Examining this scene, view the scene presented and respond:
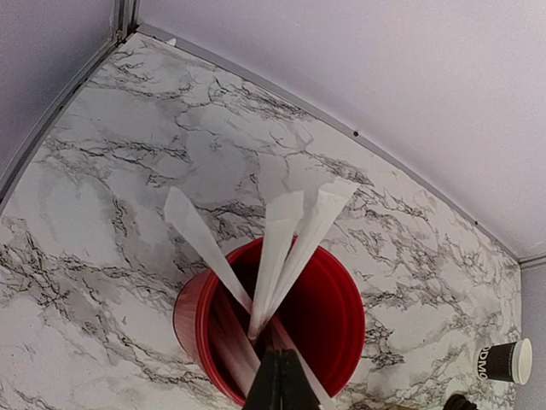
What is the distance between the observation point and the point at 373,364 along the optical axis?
338 mm

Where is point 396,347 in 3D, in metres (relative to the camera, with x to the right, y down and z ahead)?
(0.172, 0.198, 0.364)

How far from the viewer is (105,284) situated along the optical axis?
0.239 m

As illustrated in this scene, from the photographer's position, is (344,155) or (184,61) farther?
(344,155)

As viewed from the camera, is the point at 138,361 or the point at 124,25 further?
the point at 124,25

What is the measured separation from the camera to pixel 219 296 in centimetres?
15.4

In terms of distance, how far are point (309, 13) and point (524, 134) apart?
40.4 centimetres

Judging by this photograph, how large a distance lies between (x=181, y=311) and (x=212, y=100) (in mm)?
268

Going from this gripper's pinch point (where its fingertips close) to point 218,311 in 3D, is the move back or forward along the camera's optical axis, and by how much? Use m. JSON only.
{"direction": "forward", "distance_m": 0.059}

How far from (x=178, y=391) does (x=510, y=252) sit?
883 mm

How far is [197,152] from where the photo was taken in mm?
327

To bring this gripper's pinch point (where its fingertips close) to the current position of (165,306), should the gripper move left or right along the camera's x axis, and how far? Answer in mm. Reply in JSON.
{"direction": "left", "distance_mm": 112}

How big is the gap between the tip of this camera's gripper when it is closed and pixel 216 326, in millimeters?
68

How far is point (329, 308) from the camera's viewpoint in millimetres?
196

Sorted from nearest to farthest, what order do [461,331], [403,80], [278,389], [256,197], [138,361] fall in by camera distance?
1. [278,389]
2. [138,361]
3. [256,197]
4. [403,80]
5. [461,331]

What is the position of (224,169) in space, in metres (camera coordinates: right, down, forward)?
(-0.063, -0.048, 0.335)

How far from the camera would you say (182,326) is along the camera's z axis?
0.710ft

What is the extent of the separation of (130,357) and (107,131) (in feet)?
0.804

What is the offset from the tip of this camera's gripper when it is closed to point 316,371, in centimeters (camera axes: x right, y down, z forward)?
(2.6, 5.9, 8.7)

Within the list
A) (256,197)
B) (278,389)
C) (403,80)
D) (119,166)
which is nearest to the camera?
(278,389)

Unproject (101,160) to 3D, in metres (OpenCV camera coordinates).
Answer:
(-0.193, -0.055, 0.273)

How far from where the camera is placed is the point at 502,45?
0.847 ft

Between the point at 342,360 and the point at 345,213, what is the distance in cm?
24.8

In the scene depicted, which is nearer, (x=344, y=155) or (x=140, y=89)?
(x=140, y=89)

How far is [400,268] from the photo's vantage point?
1.352 feet

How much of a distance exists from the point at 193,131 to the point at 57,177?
6.68 inches

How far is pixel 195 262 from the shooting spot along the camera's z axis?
288mm
